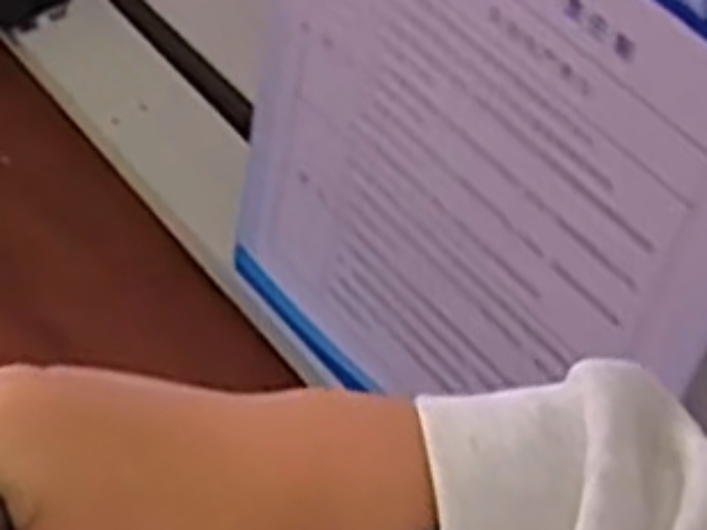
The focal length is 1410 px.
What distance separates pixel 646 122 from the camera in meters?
1.07

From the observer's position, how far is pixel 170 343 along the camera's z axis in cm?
157.6

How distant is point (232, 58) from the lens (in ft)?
5.61

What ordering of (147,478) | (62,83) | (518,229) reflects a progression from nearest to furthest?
(147,478), (518,229), (62,83)

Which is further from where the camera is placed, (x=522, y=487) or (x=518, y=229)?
(x=518, y=229)

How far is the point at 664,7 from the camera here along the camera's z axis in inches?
39.62

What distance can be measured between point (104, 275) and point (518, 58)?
641 millimetres

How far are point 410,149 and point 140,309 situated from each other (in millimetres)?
421

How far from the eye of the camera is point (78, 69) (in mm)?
1810

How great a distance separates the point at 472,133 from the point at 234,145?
497 millimetres

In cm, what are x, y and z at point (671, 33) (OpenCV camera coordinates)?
(23.2, -16.9, 100.8)

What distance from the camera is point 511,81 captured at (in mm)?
1175

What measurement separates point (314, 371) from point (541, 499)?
117.9 centimetres

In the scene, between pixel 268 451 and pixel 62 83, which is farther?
pixel 62 83

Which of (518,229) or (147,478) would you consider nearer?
(147,478)

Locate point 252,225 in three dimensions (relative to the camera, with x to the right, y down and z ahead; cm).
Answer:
(-11.1, -4.6, 158.2)

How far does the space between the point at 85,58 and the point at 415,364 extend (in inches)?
26.12

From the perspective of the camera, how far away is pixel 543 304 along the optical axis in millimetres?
1249

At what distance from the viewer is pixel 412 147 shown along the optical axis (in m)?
1.32

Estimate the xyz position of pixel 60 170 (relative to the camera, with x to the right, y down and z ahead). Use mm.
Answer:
(-348, -114, 1696)

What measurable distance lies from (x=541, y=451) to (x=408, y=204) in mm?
986

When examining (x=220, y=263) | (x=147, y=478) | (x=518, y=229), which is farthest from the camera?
(x=220, y=263)

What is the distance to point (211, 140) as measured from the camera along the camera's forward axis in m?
1.70
